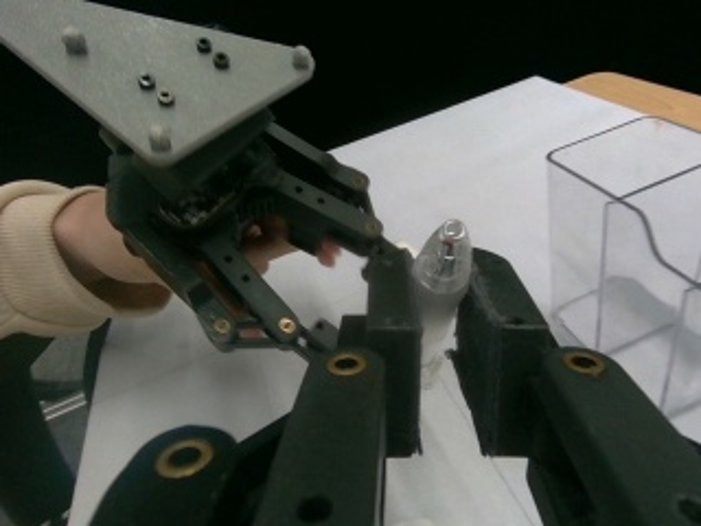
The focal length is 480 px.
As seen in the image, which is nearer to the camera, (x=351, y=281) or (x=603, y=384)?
(x=603, y=384)

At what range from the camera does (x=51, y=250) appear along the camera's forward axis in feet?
0.80

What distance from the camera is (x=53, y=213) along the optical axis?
0.25 metres

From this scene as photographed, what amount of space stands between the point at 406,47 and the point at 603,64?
1.968ft

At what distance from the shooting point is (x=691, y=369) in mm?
165

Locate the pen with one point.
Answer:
(441,272)

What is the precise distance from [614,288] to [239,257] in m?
0.15

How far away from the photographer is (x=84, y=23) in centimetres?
15.0

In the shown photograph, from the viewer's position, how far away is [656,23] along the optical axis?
3.841 ft

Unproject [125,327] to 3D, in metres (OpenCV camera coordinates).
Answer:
(-0.165, 0.048, 0.368)

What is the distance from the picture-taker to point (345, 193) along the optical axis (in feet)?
0.69

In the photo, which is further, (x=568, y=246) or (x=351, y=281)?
(x=351, y=281)

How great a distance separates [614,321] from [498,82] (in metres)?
1.09

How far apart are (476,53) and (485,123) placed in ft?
2.36

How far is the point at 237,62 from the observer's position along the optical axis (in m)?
0.16

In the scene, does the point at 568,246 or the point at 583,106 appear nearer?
the point at 568,246

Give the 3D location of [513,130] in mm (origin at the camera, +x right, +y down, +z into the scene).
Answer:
(163, -132, 460)

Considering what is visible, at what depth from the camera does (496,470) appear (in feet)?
0.68
